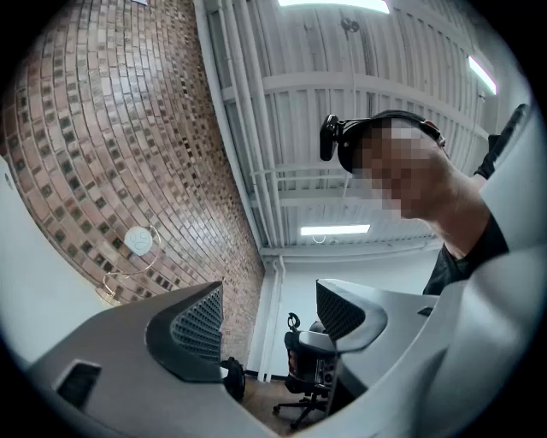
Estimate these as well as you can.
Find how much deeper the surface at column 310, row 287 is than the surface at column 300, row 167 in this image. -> 0.85 m
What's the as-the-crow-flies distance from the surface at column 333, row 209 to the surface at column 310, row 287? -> 1.76 m
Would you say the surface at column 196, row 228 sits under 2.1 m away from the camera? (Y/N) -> Y
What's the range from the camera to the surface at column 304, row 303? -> 2.36 m
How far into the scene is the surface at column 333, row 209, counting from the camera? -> 2.40 m
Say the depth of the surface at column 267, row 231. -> 2.49 m
